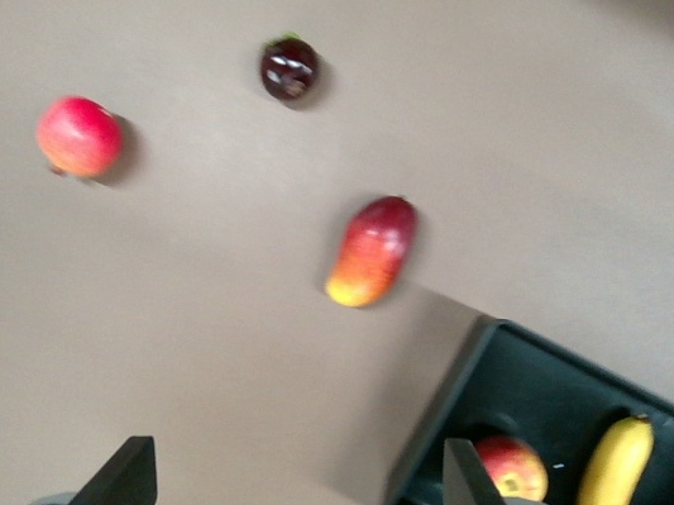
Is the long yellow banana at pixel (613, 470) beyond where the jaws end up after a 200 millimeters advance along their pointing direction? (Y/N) Y.
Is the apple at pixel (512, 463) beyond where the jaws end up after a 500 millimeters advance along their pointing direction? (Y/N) N.
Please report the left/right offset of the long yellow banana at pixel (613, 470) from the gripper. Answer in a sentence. Lining my fingers up with the long yellow banana at pixel (613, 470) takes a sideways move of 0.287 meters right.
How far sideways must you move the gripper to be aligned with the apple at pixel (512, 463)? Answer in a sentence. For the fingers to line up with the apple at pixel (512, 463), the hand should shift 0.182 meters right.
